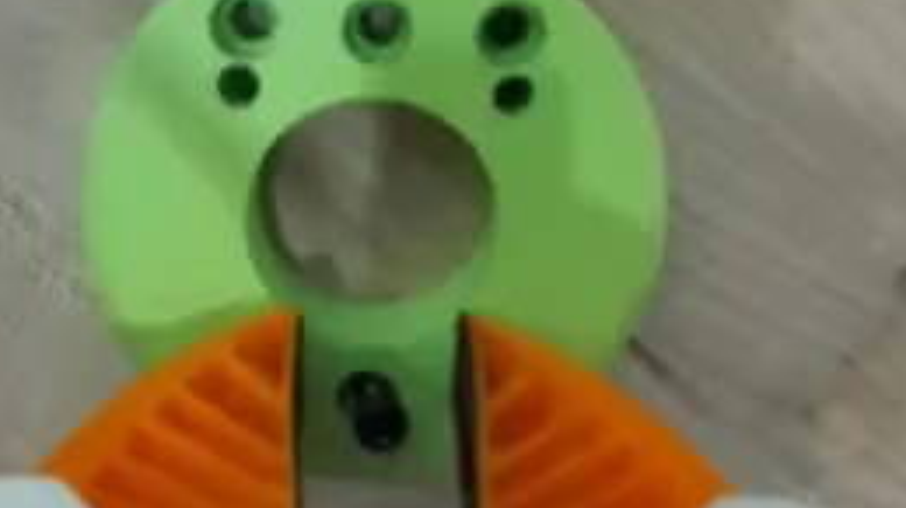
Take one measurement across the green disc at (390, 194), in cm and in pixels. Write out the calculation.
Real span: about 9.1 cm
Endpoints: (139, 28), (618, 345)
Span in the image = sqrt((618 - 139)^2 + (345 - 28)^2) = 574 px
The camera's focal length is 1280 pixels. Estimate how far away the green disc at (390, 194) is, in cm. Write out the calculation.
Distance = focal length * real span / span in the image = 1280 * 9.1 / 574 = 20.3 cm
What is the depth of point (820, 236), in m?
0.213
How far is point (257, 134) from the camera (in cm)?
20.2
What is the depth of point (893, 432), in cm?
22.3
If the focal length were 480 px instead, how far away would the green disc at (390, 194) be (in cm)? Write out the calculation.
Distance = focal length * real span / span in the image = 480 * 9.1 / 574 = 7.6 cm
